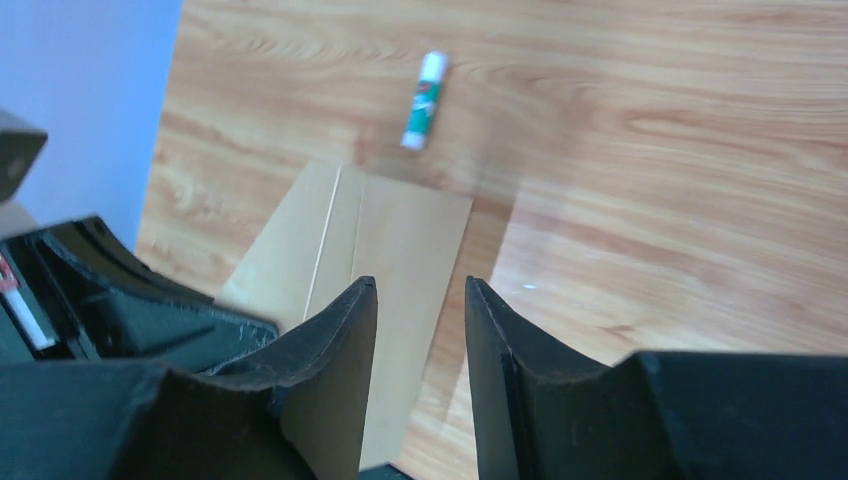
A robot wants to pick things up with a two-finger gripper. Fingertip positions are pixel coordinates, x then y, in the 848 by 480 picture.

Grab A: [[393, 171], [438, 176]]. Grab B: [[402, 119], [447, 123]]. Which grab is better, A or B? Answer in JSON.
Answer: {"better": "B", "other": "misses"}

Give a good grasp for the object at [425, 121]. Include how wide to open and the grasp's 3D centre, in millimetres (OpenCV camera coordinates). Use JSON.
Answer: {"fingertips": [[411, 99], [447, 107]], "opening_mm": 39, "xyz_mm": [9, -123, 393]}

